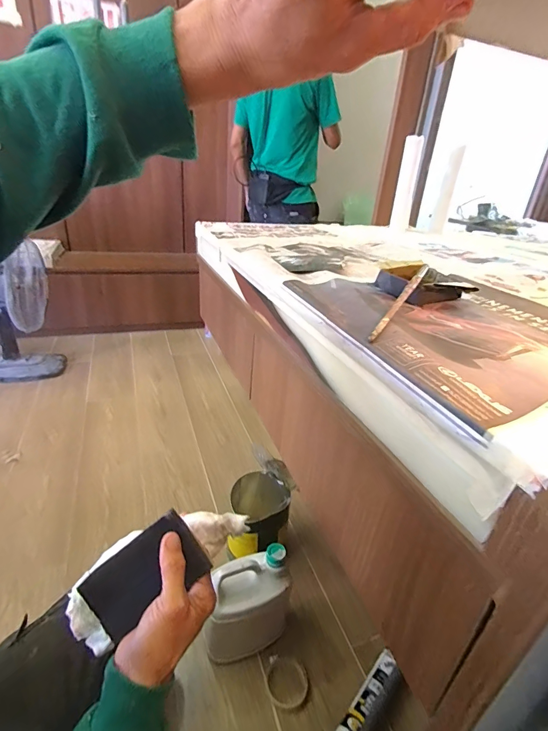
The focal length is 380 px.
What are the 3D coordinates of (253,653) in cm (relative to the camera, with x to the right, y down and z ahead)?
(-4.1, 58.4, 76.1)

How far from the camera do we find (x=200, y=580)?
0.367 metres

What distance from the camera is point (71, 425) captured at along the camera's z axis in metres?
1.380

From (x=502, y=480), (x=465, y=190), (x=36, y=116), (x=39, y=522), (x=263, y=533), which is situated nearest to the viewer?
(x=502, y=480)

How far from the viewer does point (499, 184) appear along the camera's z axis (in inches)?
89.51

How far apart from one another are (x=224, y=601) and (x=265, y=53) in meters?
0.790

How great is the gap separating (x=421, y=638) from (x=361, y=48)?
1.260 feet

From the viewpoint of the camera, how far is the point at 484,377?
23.9 cm

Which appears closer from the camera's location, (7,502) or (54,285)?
(7,502)

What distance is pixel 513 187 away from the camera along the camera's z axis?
2.243 meters

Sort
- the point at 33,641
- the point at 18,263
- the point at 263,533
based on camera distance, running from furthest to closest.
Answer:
the point at 18,263
the point at 263,533
the point at 33,641

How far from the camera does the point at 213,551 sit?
39.8cm

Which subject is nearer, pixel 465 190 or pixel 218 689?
pixel 218 689

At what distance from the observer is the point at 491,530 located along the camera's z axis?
19.9cm

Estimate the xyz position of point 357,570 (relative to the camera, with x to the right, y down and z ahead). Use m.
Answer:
(0.080, 0.195, 0.357)

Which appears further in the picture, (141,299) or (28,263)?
(141,299)

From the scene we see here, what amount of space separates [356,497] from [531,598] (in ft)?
0.593

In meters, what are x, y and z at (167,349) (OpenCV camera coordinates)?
(-0.577, -0.087, 2.038)

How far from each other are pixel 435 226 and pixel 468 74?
1.797 metres

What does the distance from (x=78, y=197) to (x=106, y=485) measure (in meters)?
1.127

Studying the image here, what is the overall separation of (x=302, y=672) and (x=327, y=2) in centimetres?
97.1

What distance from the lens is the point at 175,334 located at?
2.195 meters

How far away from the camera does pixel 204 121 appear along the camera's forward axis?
201.8 centimetres
